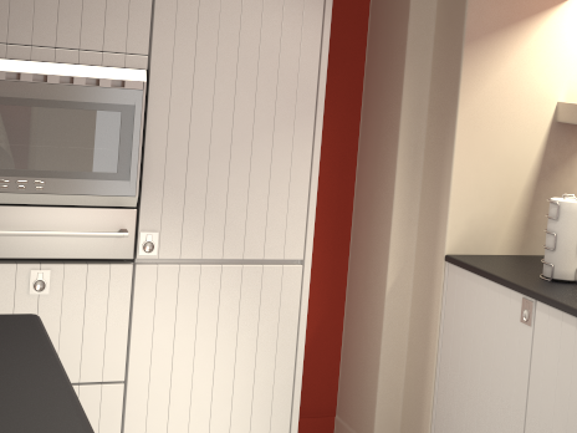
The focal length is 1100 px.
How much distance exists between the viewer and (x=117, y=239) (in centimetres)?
389

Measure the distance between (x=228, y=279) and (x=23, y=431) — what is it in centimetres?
203

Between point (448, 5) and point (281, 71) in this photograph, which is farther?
point (448, 5)

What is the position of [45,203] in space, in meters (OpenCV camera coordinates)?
(-0.80, -0.05, 3.79)

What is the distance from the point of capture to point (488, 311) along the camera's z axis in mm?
4021

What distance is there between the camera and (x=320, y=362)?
16.5 ft

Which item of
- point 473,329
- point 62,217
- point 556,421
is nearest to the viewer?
point 556,421

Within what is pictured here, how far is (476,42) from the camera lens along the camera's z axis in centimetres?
425

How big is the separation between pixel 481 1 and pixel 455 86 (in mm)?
347

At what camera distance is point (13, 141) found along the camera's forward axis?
3.71 meters

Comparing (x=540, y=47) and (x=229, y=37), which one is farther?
(x=540, y=47)

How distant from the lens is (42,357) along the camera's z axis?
8.18 feet

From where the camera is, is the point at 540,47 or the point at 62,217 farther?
the point at 540,47

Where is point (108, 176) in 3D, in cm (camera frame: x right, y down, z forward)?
(-60, -14, 382)

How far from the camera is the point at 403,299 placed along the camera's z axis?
4.62m

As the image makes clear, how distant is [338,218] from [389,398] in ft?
2.70

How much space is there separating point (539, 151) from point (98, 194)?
177 centimetres

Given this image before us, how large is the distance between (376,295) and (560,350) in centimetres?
124

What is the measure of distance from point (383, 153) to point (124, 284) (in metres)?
1.30

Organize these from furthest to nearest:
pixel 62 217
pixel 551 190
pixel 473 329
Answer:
pixel 551 190
pixel 473 329
pixel 62 217

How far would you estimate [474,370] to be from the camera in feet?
13.5

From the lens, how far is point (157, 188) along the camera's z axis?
3.90 metres

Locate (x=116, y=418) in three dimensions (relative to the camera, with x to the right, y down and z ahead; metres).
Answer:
(-0.59, 0.70, 3.99)
